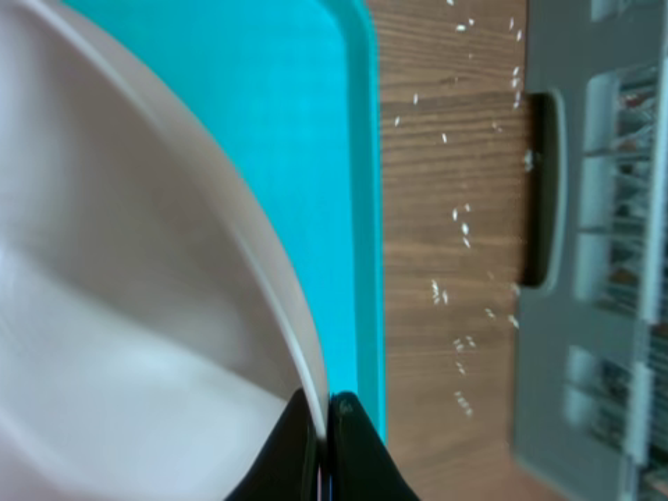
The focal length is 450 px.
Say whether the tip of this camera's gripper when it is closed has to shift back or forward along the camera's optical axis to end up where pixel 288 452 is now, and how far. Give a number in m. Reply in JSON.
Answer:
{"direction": "back", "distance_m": 0.029}

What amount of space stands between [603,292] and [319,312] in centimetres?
19.4

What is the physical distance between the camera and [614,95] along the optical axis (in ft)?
0.959

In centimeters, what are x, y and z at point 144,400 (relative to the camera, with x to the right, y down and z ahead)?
(-6.2, 4.9, 14.6)

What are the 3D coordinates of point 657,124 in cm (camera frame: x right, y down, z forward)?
(19.1, -7.5, 26.9)

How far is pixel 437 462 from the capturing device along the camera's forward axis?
373mm

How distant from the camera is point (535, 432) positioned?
0.375 metres

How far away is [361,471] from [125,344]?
0.342ft

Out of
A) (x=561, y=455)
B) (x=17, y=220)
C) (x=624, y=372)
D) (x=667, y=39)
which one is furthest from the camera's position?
(x=561, y=455)

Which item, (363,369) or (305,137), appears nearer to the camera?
(305,137)

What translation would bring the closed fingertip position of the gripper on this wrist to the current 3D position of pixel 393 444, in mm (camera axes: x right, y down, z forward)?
(49, 119, 260)

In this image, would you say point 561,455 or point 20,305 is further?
point 561,455

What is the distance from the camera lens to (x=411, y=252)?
337 millimetres

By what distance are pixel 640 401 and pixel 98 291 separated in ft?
1.054

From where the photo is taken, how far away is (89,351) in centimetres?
14.2

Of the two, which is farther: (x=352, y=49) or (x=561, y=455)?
(x=561, y=455)

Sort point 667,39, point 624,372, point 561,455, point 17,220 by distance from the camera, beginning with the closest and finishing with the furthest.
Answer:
point 17,220
point 667,39
point 624,372
point 561,455

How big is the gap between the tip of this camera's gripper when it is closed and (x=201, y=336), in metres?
0.054

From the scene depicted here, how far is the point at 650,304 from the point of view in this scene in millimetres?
280

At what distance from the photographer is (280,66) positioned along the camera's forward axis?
0.930 feet

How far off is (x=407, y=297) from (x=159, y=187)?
25.2cm

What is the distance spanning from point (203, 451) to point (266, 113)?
0.205 m

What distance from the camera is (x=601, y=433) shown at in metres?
0.317

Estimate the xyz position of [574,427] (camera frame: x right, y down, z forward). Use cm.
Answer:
(17.9, 13.2, 33.8)

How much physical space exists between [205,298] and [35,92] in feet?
0.226

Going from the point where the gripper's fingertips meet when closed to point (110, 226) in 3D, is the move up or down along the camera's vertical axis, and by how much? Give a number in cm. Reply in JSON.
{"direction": "up", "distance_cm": 4.1}

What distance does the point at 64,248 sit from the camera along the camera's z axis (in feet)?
0.428
